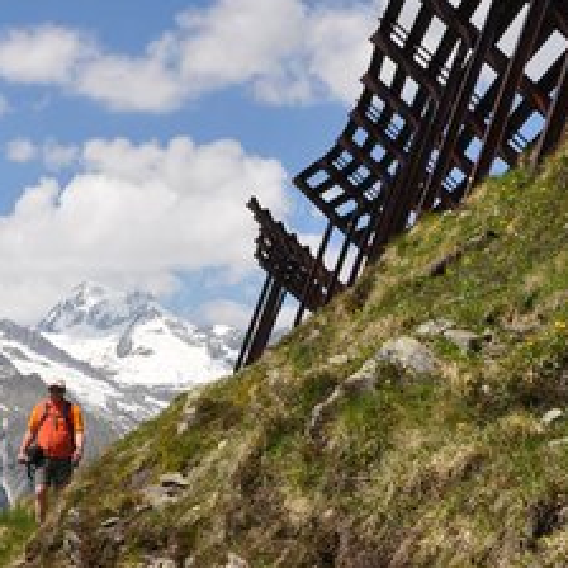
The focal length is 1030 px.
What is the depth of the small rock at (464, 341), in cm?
923.4
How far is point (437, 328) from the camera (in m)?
9.74
